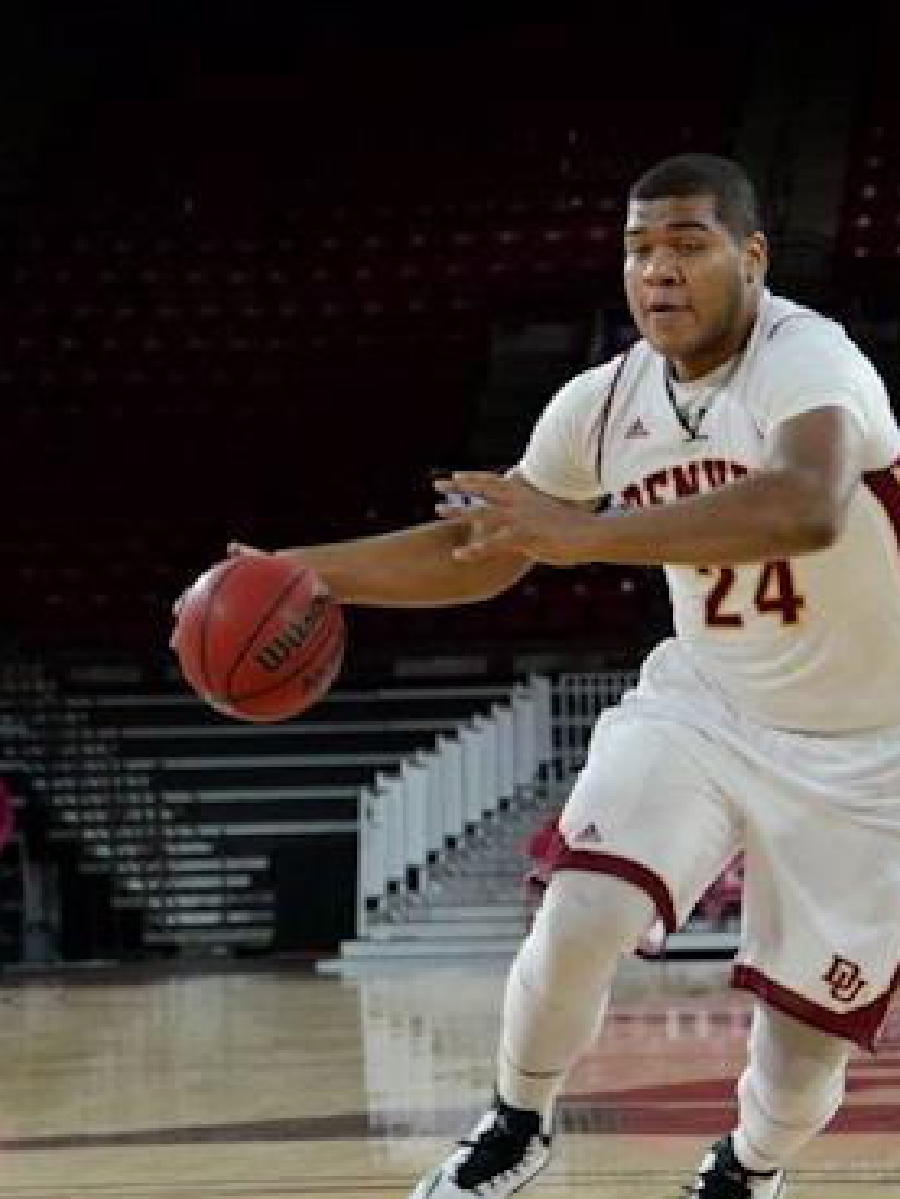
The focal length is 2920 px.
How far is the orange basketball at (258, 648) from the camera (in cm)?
478.9
